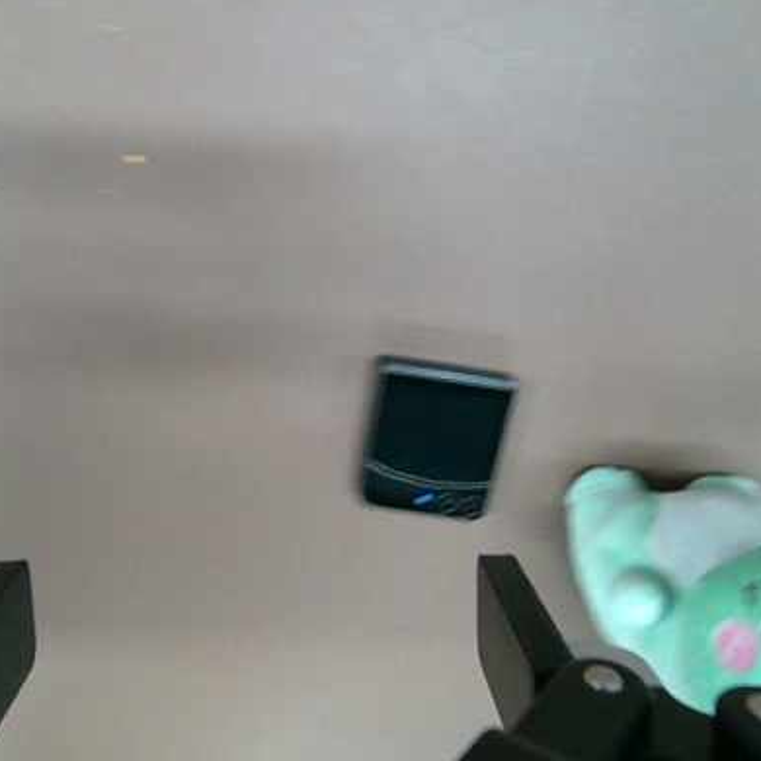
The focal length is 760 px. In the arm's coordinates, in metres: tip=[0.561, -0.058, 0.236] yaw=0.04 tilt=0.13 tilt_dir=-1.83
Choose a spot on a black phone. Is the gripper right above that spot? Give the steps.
Black phone: at (438, 414)
Spot straight below the gripper: (296, 303)
Offset right in the picture: about 0.075 m
Offset up in the picture: about -0.060 m
Picture right, in the arm's axes = (cos(yaw), sin(yaw)) = (cos(0.04), sin(0.04)) = (0.999, 0.040)
Picture up, in the arm's axes = (-sin(yaw), cos(yaw)) = (-0.040, 0.999)
Move = offset right * picture right + offset up * picture up = 0.075 * (0.999, 0.040) + (-0.060) * (-0.040, 0.999) = (0.077, -0.057) m
Goal = tip + move = (0.561, -0.058) + (0.077, -0.057) = (0.638, -0.115) m
Distance to move = sqrt(0.077^2 + (-0.057)^2) = 0.096 m
Lined up (within 0.02 m)? 0.096 >= 0.02, so no
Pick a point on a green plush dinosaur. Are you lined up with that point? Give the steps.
Green plush dinosaur: at (711, 580)
Spot straight below the gripper: (296, 303)
Offset right in the picture: about 0.168 m
Offset up in the picture: about -0.086 m
Picture right, in the arm's axes = (cos(yaw), sin(yaw)) = (cos(0.04), sin(0.04)) = (0.999, 0.040)
Picture up, in the arm's axes = (-sin(yaw), cos(yaw)) = (-0.040, 0.999)
Move = offset right * picture right + offset up * picture up = 0.168 * (0.999, 0.040) + (-0.086) * (-0.040, 0.999) = (0.171, -0.079) m
Goal = tip + move = (0.561, -0.058) + (0.171, -0.079) = (0.732, -0.137) m
Distance to move = sqrt(0.171^2 + (-0.079)^2) = 0.188 m
Lined up (within 0.02 m)? 0.188 >= 0.02, so no
